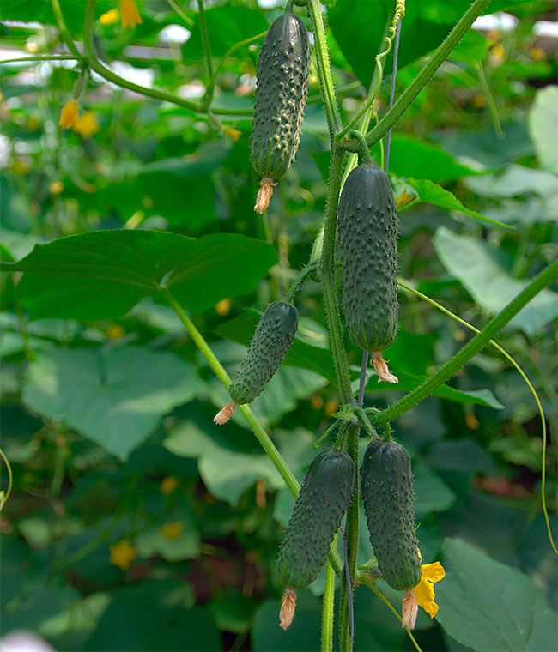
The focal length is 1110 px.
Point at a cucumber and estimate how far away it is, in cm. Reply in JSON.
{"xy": [279, 101], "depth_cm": 54.3}
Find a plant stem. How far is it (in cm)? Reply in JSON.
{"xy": [246, 411], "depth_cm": 66.1}
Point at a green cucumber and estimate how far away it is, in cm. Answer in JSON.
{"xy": [368, 256], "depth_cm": 51.9}
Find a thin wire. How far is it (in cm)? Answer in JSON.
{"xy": [365, 354], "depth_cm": 60.2}
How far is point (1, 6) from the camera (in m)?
0.84
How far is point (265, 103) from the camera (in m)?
0.55
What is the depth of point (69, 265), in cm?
72.3
